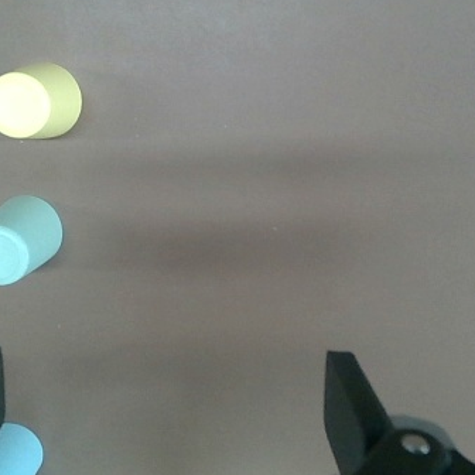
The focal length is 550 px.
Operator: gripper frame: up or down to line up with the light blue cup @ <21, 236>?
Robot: down
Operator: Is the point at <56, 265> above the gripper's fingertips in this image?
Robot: yes
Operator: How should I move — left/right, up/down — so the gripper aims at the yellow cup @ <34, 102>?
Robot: left: 13.2 cm, up: 7.7 cm
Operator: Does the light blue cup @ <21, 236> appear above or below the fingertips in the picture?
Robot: above
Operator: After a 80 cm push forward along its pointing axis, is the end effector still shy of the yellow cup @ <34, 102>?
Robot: no
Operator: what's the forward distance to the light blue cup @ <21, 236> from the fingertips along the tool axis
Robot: 31.5 cm
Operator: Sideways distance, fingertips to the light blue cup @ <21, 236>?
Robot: left: 14.8 cm
